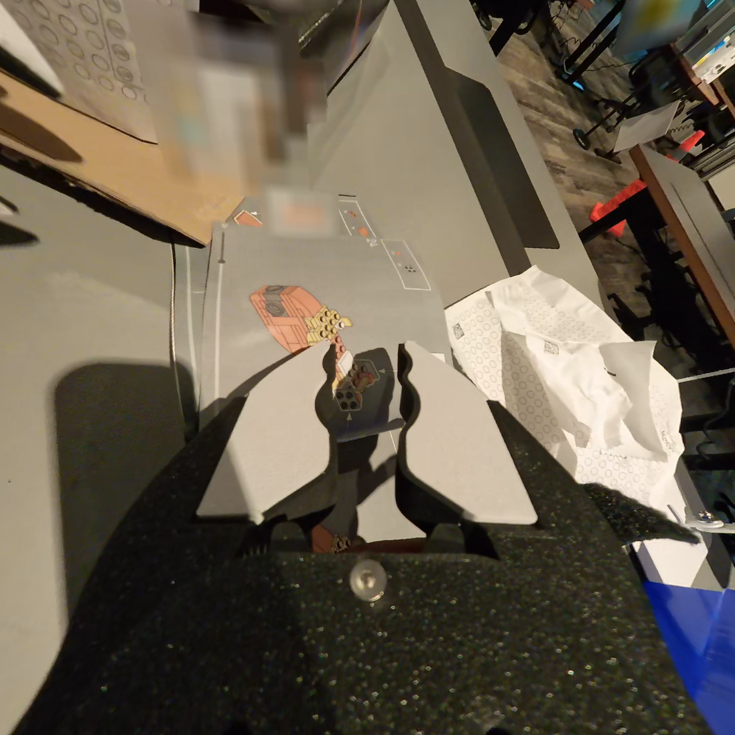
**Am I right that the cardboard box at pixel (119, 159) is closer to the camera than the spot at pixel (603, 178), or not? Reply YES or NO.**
YES

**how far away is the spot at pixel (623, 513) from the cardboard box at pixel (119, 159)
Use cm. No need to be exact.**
I get 27 centimetres.

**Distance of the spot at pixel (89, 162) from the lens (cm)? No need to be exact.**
Roughly 16 centimetres.

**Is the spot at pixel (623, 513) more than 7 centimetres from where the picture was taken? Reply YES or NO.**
YES

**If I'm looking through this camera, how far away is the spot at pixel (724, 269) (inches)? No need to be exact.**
The spot at pixel (724, 269) sits about 47 inches away.

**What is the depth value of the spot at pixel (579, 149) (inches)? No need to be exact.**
Depth: 118 inches.

